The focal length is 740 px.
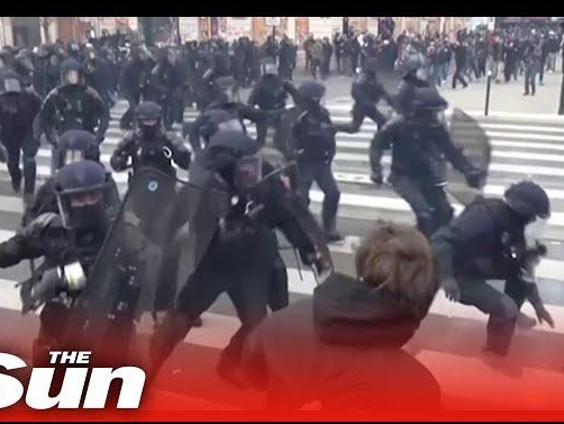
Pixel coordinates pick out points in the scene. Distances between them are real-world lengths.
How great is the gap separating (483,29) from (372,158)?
1.25 m

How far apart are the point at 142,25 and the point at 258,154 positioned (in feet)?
2.81

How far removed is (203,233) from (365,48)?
1.44 m

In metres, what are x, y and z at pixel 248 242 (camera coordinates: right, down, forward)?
(-0.14, 0.13, 3.26)

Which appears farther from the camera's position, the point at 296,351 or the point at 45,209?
the point at 45,209

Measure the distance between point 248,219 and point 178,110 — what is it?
6.44 ft

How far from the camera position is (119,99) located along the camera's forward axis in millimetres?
5519

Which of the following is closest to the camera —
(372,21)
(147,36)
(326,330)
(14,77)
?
(326,330)

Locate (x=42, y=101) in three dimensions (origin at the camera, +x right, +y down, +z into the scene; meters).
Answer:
(-1.79, -0.82, 5.59)

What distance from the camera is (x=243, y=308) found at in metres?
3.36

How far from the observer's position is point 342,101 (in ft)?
15.4

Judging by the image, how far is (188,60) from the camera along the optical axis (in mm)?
4569

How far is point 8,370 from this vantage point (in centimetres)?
290

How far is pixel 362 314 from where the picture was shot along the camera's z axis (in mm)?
2061

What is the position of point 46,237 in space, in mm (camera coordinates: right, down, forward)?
(-1005, 111, 3194)

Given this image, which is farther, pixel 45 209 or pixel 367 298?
pixel 45 209

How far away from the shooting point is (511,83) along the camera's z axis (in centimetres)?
474

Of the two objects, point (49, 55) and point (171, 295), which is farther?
point (49, 55)

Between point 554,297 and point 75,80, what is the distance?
360 centimetres

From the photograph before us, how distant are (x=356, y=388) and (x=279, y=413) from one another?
1.89 feet

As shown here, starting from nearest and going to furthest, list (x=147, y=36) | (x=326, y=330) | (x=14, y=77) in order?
(x=326, y=330), (x=147, y=36), (x=14, y=77)

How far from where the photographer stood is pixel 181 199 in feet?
9.91

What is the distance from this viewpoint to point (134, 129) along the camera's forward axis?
469 cm
